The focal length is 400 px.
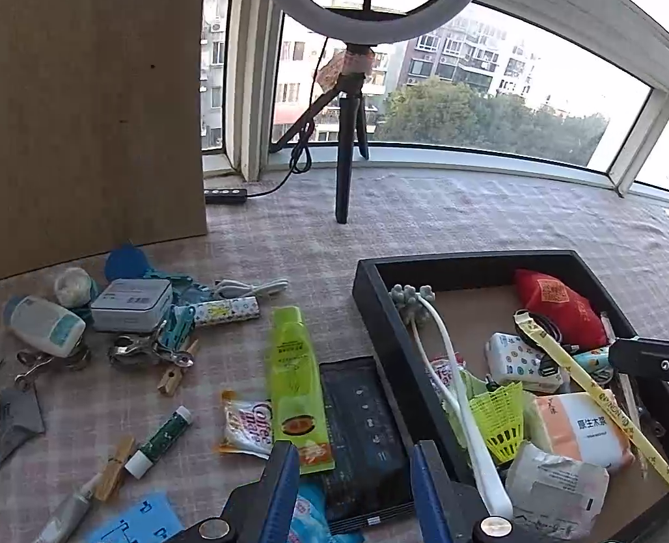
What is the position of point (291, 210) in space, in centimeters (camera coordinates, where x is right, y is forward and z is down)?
(-5.6, 52.0, -8.1)

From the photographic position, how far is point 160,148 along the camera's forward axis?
1.277 ft

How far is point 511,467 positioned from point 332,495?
0.449 ft

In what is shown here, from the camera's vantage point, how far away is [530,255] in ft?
1.498

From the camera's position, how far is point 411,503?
0.262 metres

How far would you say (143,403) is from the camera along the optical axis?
300 millimetres

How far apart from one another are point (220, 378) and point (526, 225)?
52.1 cm

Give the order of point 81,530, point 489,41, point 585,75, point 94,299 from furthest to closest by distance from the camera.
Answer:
point 585,75
point 489,41
point 94,299
point 81,530

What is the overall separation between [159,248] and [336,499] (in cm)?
33.8

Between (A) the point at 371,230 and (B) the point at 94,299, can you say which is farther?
(A) the point at 371,230

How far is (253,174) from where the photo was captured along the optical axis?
55.3 cm

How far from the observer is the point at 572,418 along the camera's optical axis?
28.5 centimetres

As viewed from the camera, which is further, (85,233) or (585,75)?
(585,75)

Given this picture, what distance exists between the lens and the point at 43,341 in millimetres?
277

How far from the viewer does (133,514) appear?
22.5 centimetres

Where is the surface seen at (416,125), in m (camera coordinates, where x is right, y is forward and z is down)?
(0.137, 0.653, -0.258)

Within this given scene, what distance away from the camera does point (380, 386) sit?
0.334 metres

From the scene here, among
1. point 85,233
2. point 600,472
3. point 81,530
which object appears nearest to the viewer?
point 81,530

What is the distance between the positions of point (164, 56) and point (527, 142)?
69.0cm

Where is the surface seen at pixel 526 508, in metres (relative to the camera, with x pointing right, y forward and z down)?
(0.142, 0.231, 0.169)

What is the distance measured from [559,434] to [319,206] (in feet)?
1.305

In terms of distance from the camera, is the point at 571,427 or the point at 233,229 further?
the point at 233,229

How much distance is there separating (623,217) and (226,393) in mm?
898
